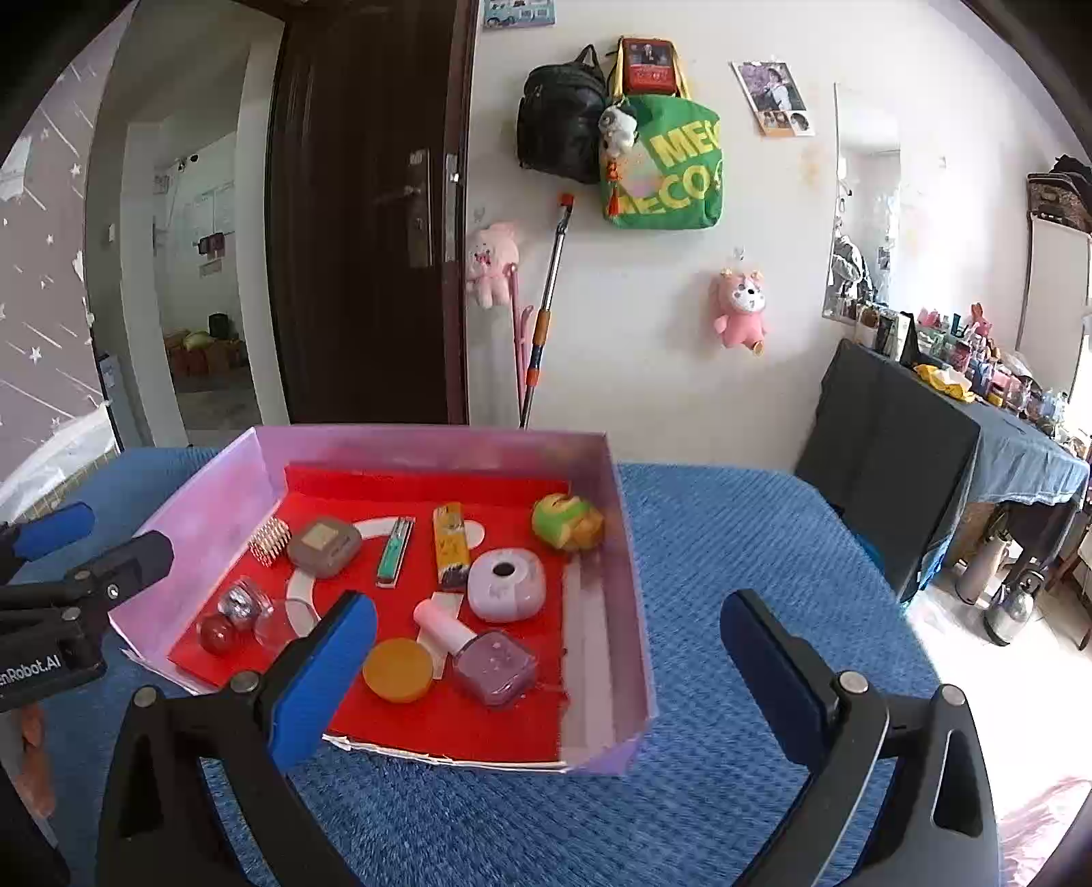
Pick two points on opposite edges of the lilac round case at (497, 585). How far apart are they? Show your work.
Real span ~ 4.6 cm
Edges: (467, 585), (544, 585)
Span in the image = 544 - 467 = 77 px
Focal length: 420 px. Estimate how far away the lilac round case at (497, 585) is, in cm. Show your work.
Depth = focal length * real span / span in the image = 420 * 4.6 / 77 = 25.1 cm
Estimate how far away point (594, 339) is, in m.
1.187
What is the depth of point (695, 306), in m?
1.116
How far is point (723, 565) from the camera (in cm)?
28.8
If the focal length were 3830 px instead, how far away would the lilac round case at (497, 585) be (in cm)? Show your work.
Depth = focal length * real span / span in the image = 3830 * 4.6 / 77 = 228.8 cm
